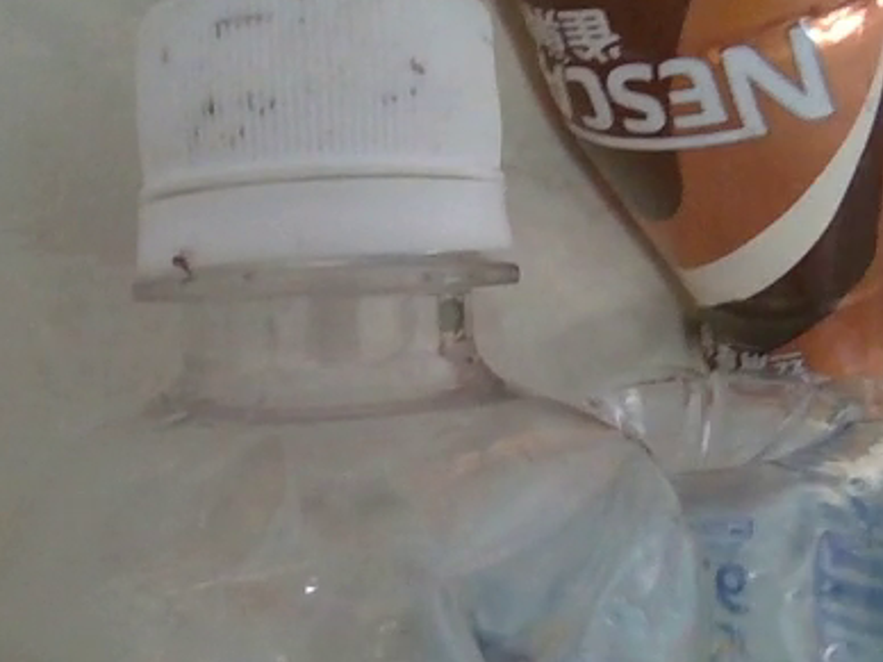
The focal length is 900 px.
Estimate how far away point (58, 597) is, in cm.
7.0
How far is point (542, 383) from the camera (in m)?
0.14
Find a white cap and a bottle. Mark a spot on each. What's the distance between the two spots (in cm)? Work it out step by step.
White cap: pixel (322, 112), depth: about 7.1 cm
Bottle: pixel (342, 651), depth: about 6.1 cm
Difference in the image plane: about 4.0 cm
Depth difference = 7.1 - 6.1 = 1.0 cm
Total distance = sqrt(difference in the image plane^2 + depth difference^2) = sqrt(4.0^2 + 1.0^2) = 4.1 cm
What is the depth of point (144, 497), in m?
0.07
